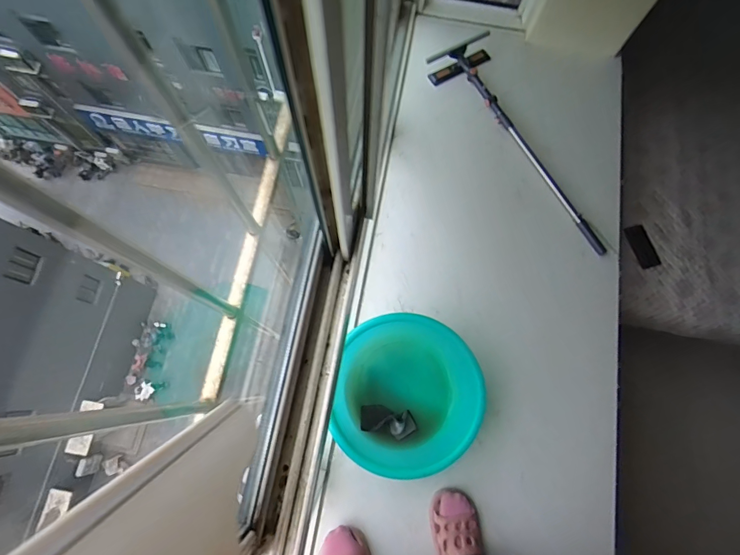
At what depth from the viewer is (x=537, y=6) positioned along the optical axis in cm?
116.4

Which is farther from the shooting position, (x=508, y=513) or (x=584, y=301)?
(x=584, y=301)

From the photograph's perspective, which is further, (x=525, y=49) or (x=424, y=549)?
(x=525, y=49)

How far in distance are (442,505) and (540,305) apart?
65.4cm

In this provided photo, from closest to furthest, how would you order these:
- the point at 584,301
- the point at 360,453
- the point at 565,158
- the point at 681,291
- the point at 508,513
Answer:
the point at 360,453, the point at 508,513, the point at 584,301, the point at 565,158, the point at 681,291

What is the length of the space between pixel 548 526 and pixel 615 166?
3.270ft

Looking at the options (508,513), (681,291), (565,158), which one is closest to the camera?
(508,513)

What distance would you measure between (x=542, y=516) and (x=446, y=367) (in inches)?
18.88

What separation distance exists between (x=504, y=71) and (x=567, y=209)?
556 millimetres

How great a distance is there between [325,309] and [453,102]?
90.8cm

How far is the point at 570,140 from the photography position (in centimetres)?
122.3

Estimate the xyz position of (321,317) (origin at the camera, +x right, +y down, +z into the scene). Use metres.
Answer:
(-0.078, 0.064, 0.621)

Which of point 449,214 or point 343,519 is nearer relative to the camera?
point 343,519

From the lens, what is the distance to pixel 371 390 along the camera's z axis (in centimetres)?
103.7

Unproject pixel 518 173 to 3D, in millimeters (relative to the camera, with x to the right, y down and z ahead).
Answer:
(449, -316, 1175)

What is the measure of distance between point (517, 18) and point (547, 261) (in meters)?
0.785

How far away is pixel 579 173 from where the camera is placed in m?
1.222

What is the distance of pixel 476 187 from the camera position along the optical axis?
48.47 inches

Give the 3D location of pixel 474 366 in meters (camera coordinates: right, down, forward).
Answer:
(0.248, 0.212, 0.921)

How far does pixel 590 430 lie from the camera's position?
1023mm

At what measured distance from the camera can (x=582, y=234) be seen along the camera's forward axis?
3.763 ft

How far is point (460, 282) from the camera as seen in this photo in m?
1.165

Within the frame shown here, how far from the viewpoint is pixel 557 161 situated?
1.298 metres
